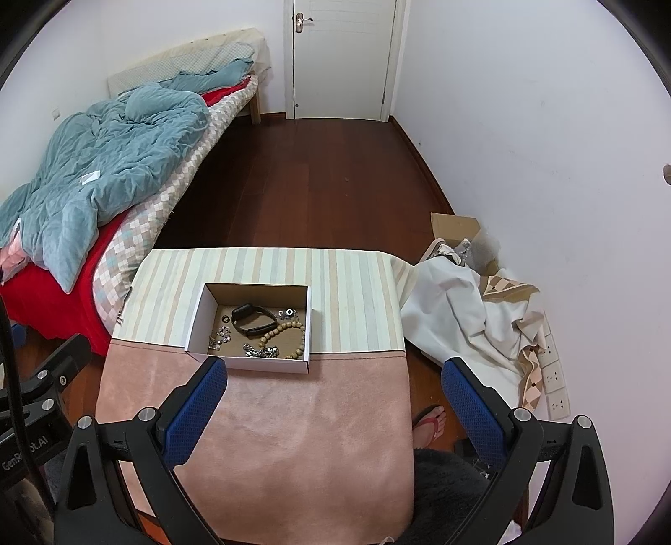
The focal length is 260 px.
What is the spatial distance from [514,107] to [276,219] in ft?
3.798

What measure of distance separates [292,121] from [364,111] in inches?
26.09

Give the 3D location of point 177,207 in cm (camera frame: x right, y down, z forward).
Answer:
(-89.2, -44.1, 123.5)

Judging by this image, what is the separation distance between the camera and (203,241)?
1108mm

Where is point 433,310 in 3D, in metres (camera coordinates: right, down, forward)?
(0.335, 0.086, 0.822)

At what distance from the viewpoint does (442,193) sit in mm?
1307

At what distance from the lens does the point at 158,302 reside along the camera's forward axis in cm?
43.8

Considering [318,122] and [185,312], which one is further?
[318,122]

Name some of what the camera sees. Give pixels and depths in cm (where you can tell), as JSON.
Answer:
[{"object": "black wristband", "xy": [252, 319], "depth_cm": 43.2}, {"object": "silver chain", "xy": [260, 351]}, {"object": "sandal", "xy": [432, 421], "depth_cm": 68.1}, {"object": "wooden bead bracelet", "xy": [287, 340]}, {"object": "white cardboard box", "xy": [197, 327], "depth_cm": 36.1}, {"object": "small black ring", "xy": [225, 319]}]

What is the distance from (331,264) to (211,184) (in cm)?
127.0

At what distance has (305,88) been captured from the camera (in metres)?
1.738

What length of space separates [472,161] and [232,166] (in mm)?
1413

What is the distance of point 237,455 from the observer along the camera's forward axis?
0.305 meters

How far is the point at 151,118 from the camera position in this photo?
2.744 ft

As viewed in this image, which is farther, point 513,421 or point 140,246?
point 140,246

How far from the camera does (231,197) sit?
51.10 inches

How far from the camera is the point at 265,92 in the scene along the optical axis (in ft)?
5.694

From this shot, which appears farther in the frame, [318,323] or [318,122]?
[318,122]
